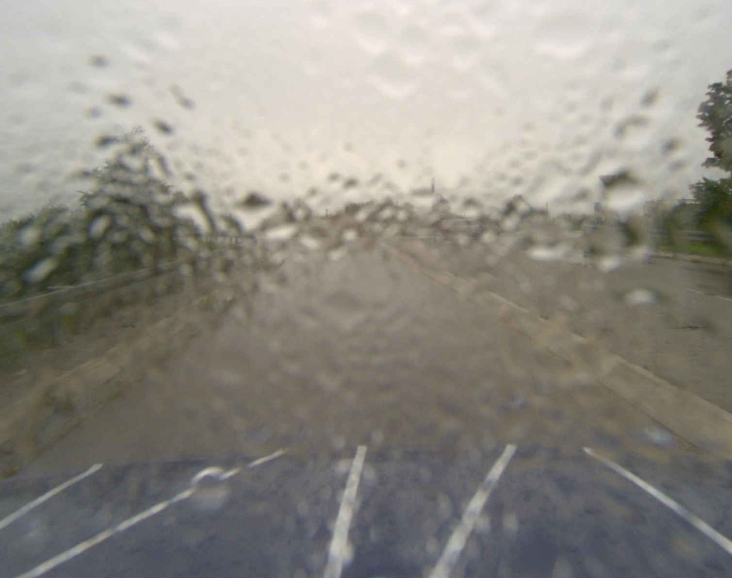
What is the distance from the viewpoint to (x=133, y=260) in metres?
20.2

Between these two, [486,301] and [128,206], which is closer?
[486,301]

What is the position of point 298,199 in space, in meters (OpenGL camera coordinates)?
(-11.40, 15.00, -72.26)

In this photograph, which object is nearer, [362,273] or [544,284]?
[544,284]

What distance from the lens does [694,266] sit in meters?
13.3

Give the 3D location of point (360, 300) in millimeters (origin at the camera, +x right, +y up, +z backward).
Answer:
(-117, -204, -8879)

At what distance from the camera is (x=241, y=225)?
67593 mm

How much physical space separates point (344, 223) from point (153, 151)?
59.1 feet

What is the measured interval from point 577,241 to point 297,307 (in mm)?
19463

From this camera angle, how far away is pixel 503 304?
7.22 metres

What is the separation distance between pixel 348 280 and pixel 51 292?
47.9 feet

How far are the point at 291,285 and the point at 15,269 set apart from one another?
555 inches

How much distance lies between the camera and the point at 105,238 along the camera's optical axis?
809 inches

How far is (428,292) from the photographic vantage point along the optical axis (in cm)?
952

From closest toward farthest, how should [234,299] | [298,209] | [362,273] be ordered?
[234,299]
[362,273]
[298,209]

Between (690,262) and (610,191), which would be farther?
(610,191)

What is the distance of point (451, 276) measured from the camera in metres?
10.5

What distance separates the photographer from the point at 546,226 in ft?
184

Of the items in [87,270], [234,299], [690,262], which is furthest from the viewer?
[87,270]

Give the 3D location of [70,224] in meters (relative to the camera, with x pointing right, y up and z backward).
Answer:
(-13.68, 3.00, -20.08)

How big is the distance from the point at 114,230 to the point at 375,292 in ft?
54.0

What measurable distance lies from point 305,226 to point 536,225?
37.8m

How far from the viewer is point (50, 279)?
1853cm
